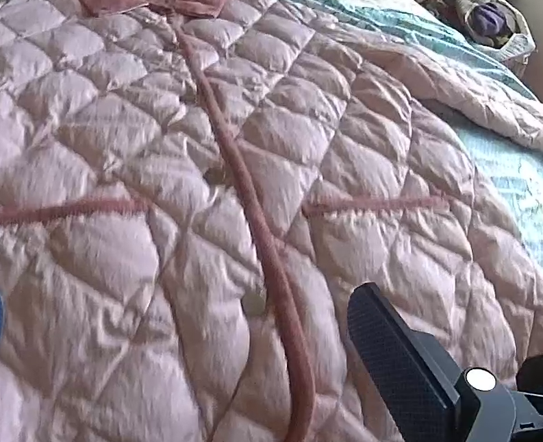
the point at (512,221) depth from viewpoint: 14.1 inches
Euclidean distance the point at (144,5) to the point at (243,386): 18.1 inches
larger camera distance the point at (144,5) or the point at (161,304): the point at (144,5)
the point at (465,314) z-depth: 10.8 inches
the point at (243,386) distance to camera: 8.2 inches
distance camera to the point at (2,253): 8.0 inches
